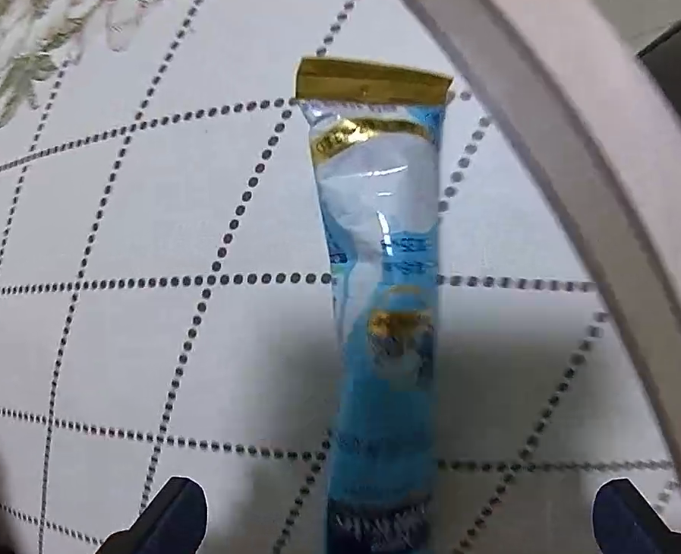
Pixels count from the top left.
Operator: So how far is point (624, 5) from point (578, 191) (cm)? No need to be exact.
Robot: 7 cm
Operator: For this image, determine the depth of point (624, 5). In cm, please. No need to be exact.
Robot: 11 cm
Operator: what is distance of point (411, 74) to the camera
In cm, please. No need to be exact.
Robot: 13 cm
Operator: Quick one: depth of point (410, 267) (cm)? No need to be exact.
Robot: 12 cm
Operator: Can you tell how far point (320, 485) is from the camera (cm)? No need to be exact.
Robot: 14 cm
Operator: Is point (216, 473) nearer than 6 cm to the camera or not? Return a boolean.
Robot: false
